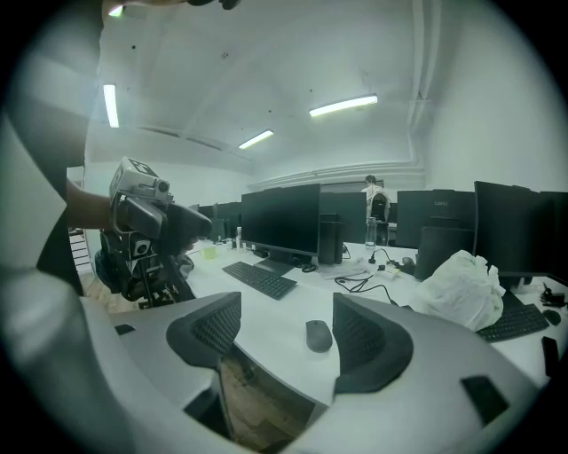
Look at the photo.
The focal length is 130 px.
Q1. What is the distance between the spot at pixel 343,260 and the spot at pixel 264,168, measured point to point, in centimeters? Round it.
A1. 457

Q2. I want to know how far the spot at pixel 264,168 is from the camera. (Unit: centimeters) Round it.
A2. 456

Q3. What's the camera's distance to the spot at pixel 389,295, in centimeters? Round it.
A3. 38

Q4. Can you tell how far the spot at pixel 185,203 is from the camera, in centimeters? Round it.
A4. 313

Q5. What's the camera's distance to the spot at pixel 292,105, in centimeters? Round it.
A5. 241

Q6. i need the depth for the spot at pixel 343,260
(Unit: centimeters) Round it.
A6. 80

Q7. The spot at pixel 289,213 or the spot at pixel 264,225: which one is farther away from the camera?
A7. spot at pixel 264,225

